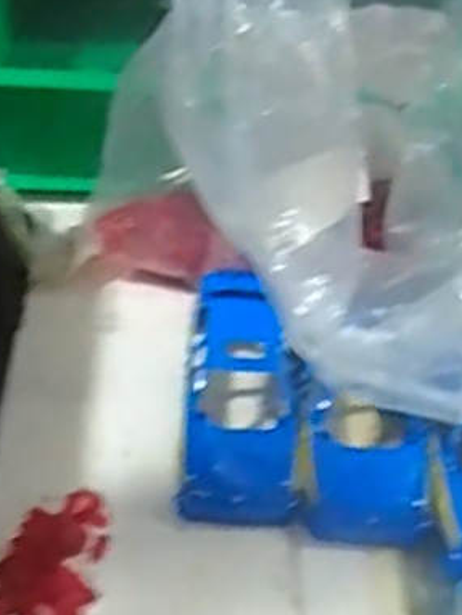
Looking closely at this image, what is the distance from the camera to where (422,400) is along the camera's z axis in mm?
327

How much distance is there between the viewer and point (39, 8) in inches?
28.19

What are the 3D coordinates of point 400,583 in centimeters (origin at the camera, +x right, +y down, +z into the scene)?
(6.6, 10.8, 40.6)

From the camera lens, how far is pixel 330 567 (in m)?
0.410

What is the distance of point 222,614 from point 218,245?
0.182m

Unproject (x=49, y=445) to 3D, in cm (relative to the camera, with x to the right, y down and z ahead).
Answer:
(-8.0, 6.0, 44.1)

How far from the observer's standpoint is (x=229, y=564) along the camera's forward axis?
41.0cm

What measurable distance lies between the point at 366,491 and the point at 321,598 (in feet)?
0.160

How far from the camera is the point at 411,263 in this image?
1.305 ft

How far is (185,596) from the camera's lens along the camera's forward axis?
0.399 m

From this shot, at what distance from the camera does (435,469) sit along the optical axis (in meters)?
0.425

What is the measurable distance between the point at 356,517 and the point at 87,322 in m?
0.167

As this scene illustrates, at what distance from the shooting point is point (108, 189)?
20.17 inches

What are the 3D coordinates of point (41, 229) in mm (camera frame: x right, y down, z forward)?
(-107, -44, 556)

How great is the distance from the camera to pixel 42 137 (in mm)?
574

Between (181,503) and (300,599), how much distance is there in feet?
0.205

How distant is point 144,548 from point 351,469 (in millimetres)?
92

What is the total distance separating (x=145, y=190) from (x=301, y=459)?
0.165m
